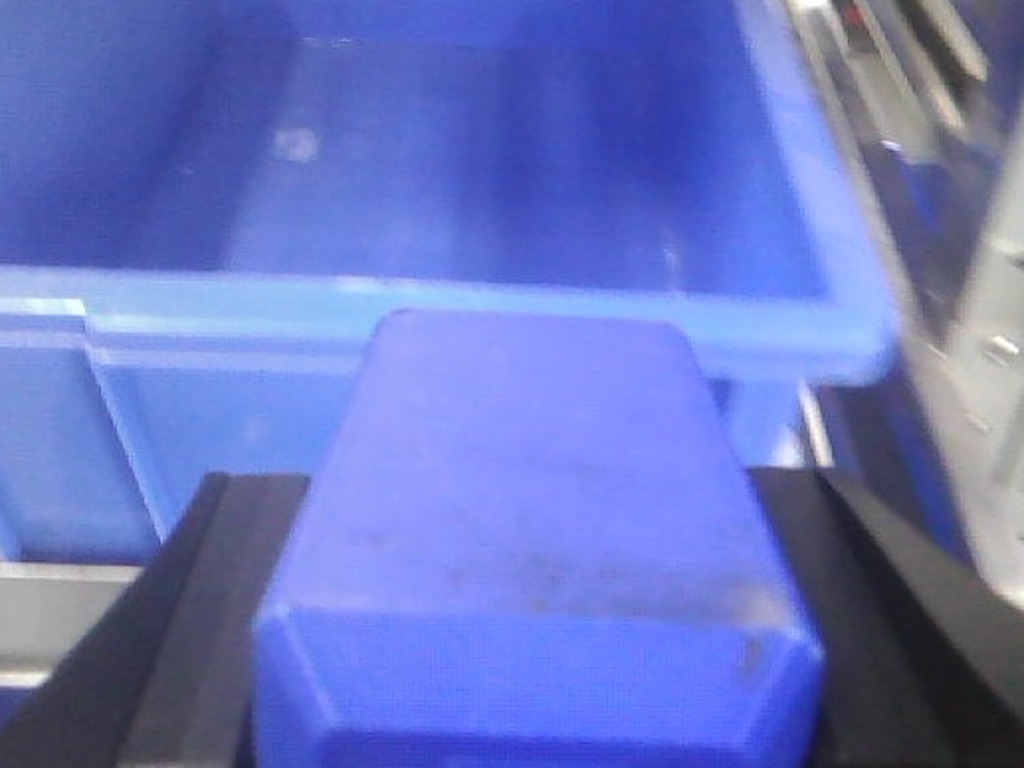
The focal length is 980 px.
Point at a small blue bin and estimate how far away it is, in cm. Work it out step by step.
Pixel: (531, 580)
Opposite edges: (288, 545), (773, 545)
Span in pixels = 773 - 288 = 485 px
True span ≈ 3.6 cm
Depth = focal length · true span / span in pixels = 980 · 3.6 / 485 = 7.3 cm
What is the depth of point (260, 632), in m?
0.066
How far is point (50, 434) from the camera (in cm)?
33.7
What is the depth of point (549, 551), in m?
0.072
